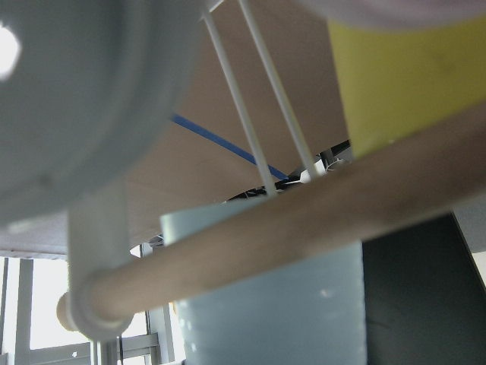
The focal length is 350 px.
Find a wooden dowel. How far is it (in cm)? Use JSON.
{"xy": [411, 182], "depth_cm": 5.2}
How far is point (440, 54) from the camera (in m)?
0.08
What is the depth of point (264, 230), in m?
0.06
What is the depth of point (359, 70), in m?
0.10
